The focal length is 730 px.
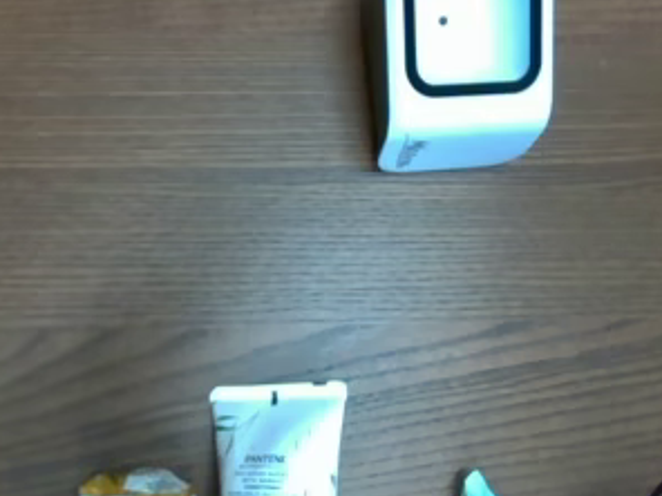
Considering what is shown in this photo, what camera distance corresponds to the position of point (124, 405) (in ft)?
1.283

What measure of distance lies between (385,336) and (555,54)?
21.0 centimetres

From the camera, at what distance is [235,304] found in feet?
1.342

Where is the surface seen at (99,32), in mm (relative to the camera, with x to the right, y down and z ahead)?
(-134, -124, 426)

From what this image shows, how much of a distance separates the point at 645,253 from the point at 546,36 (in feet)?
0.505

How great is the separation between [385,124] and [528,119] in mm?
76

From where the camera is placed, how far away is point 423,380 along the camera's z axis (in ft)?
1.365

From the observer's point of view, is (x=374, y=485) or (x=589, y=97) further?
(x=589, y=97)

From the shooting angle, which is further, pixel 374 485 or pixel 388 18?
pixel 374 485

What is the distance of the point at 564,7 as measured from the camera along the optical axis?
471 millimetres

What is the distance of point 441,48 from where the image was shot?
0.376 m

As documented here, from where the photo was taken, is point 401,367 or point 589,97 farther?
point 589,97

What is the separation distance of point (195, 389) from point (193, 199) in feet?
0.352

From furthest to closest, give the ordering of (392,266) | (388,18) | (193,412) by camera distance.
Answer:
(392,266), (193,412), (388,18)

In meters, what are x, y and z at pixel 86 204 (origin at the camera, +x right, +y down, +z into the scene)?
(-0.137, -0.024, 0.407)

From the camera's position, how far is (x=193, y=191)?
16.42 inches

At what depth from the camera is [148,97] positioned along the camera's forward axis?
1.389 feet

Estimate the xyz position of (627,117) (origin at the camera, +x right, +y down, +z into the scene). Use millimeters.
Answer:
(187, -82, 463)

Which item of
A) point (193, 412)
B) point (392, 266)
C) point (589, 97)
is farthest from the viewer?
point (589, 97)

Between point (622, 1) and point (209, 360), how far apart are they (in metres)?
0.348

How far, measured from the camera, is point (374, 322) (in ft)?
1.371

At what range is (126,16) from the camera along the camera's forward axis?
430 millimetres

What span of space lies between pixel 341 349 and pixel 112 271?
13.5cm
